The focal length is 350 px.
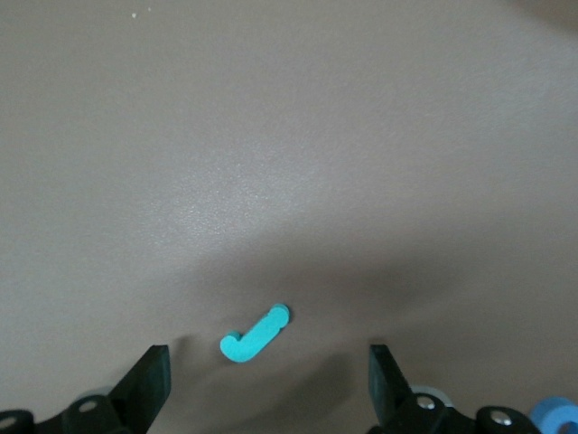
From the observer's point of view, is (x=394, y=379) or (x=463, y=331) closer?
(x=394, y=379)

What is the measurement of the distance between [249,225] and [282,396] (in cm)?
8.0

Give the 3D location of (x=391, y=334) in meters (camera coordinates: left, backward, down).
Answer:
(-0.046, -0.161, 0.052)

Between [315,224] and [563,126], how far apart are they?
0.12 meters

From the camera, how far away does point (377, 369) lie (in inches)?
5.17

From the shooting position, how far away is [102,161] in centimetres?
16.5

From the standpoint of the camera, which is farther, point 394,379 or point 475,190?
point 475,190

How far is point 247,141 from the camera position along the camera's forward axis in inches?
6.47

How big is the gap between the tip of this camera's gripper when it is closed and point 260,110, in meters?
0.11

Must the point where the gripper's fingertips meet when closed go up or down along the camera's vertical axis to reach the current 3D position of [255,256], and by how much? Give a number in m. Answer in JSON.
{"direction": "up", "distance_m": 0.046}

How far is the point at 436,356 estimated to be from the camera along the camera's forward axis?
0.16m

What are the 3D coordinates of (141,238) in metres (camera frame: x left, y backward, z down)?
(0.071, -0.164, 0.008)

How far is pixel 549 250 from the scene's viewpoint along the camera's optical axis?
16.1cm

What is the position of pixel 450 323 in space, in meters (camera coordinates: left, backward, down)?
(-0.073, -0.161, 0.047)

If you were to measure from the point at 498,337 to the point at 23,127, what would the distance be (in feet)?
0.80

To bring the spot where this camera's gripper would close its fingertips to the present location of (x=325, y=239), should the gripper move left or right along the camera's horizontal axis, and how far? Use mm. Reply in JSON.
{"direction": "right", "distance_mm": 26}

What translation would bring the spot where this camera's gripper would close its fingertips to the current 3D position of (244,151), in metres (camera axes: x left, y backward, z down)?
(0.012, 0.000, -0.095)

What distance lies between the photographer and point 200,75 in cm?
16.6

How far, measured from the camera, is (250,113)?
0.17m

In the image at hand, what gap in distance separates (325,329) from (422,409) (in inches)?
2.51

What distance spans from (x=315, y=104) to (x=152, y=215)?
9.3cm

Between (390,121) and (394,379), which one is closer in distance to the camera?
(394,379)

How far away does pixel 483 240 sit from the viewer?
0.530ft

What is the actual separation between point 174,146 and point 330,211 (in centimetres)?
8.0

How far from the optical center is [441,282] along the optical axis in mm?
161
